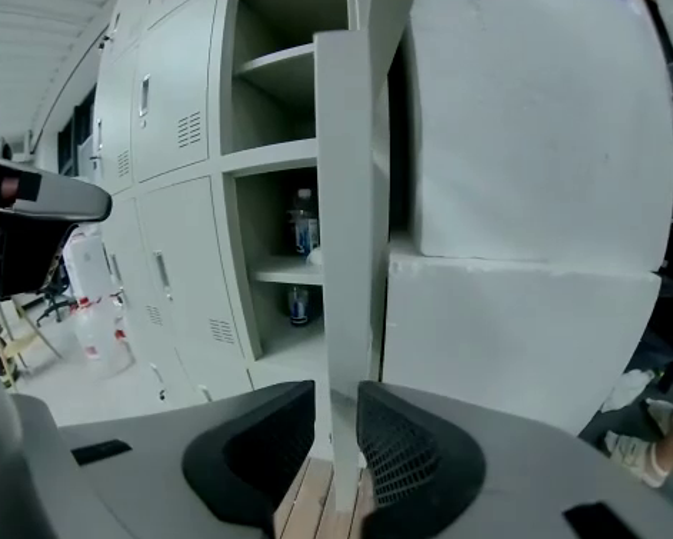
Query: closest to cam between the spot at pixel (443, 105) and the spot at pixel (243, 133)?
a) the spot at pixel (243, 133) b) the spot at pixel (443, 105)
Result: b
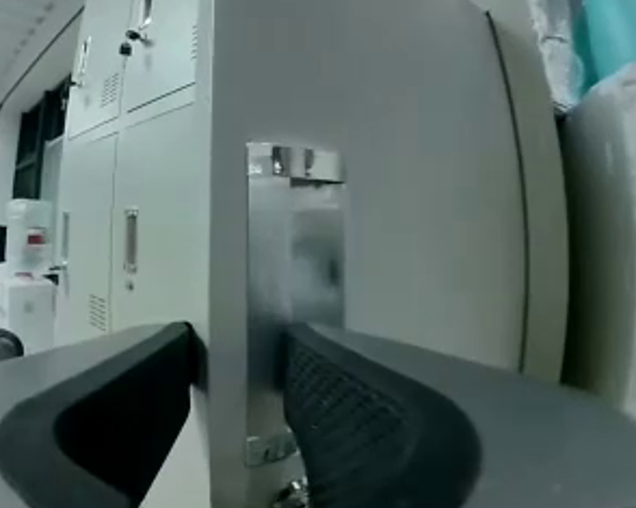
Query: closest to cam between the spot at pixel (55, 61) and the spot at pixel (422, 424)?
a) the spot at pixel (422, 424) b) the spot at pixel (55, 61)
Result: a
